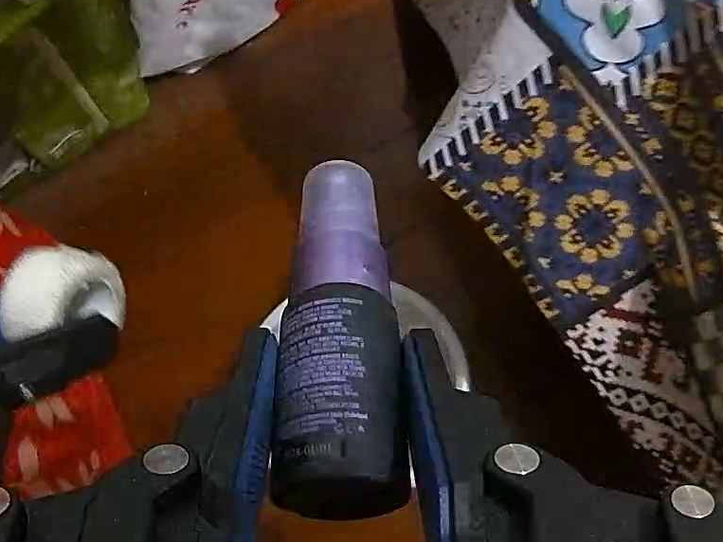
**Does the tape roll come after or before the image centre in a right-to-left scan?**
after

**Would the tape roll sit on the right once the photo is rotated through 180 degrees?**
yes

